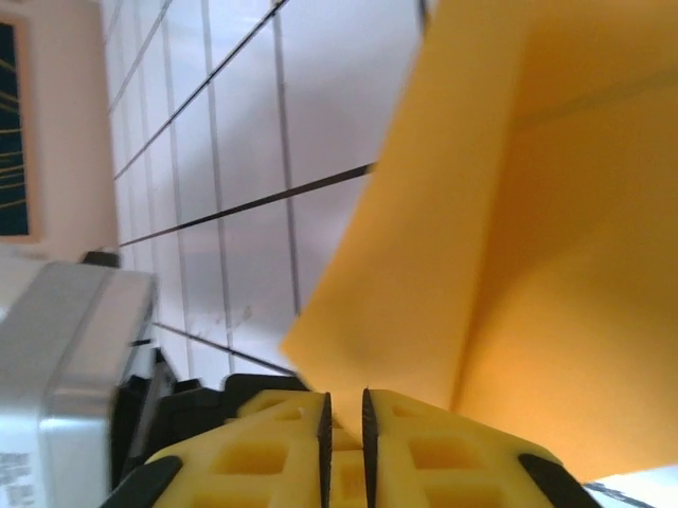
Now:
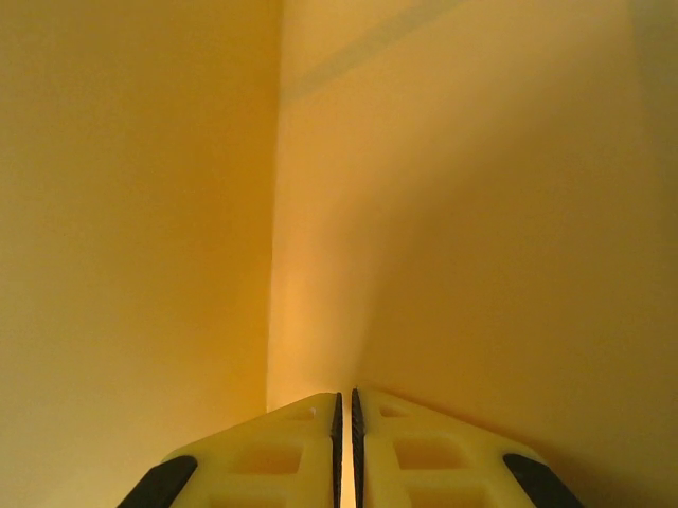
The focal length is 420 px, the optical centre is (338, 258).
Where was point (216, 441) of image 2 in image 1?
on the gripper
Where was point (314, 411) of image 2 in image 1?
on the gripper
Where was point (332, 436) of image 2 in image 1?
on the gripper
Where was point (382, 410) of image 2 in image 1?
on the gripper
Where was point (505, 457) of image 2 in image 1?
on the gripper
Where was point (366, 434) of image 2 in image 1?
on the gripper
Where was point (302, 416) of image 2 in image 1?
on the gripper
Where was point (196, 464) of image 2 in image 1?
on the gripper
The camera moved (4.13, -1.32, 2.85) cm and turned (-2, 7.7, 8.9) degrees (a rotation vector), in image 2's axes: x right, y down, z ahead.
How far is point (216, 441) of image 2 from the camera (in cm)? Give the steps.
Match in image 1: it moves with the camera, so can't triangulate
Estimated depth ≈ 6.8 cm
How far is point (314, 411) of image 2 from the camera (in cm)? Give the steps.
Match in image 1: it moves with the camera, so can't triangulate
Estimated depth ≈ 7.9 cm
